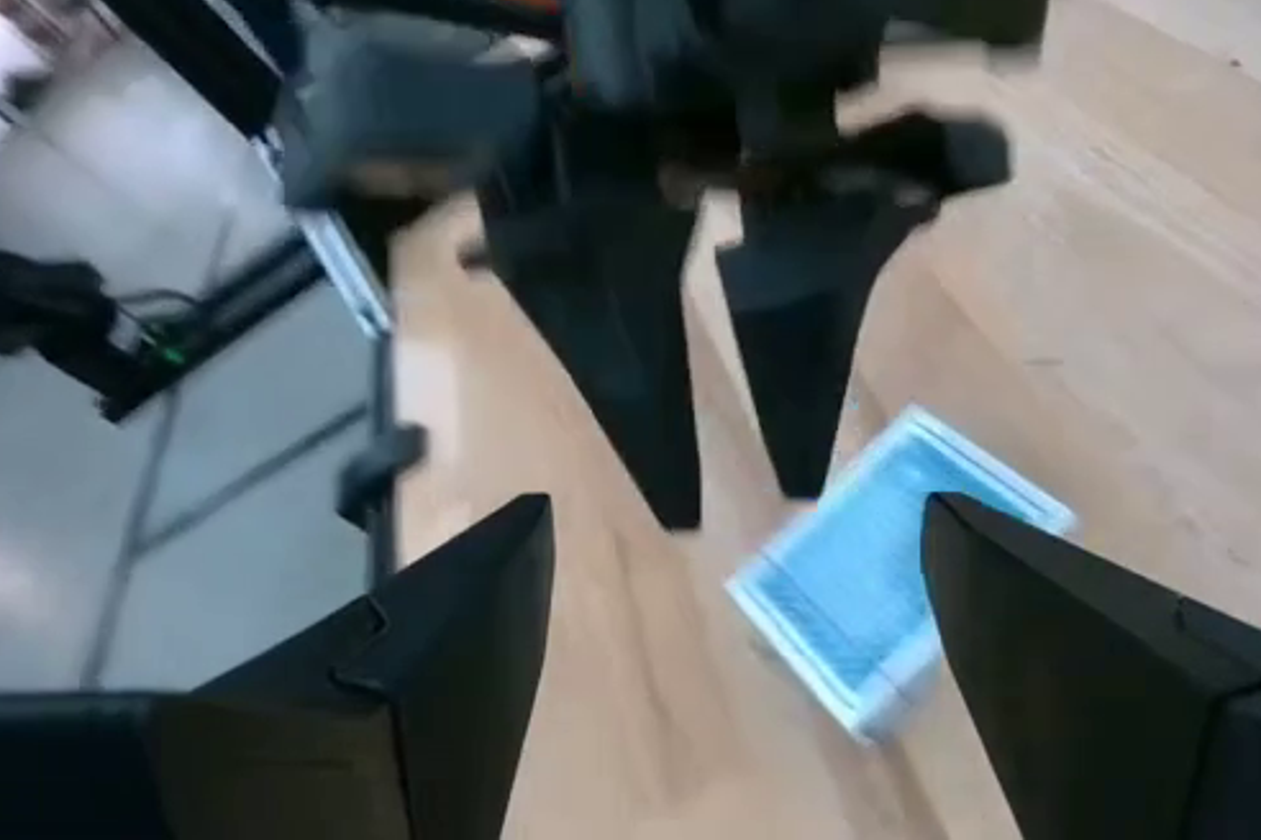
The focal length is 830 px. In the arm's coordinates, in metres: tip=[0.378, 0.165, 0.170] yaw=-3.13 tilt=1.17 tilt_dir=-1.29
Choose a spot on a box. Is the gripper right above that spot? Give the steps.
Box: pixel (885, 569)
Where the gripper would land: (1035, 811)
Gap right in the image ≈ -0.021 m
Gap up in the image ≈ 0.068 m
Image right, in the arm's axes = (cos(yaw), sin(yaw)) = (cos(-3.13), sin(-3.13)) = (-1.000, -0.012)
Image up, in the arm's axes = (-sin(yaw), cos(yaw)) = (0.012, -1.000)
Move = gap right × image right + gap up × image up = -0.021 × (-1.000, -0.012) + 0.068 × (0.012, -1.000) = (0.022, -0.068) m
New position = tip + move = (0.378, 0.165) + (0.022, -0.068) = (0.400, 0.097) m
Distance to move = √(0.022² + (-0.068)²) = 0.071 m
Lined up (within 0.02 m)? 0.071 ≥ 0.02, so no
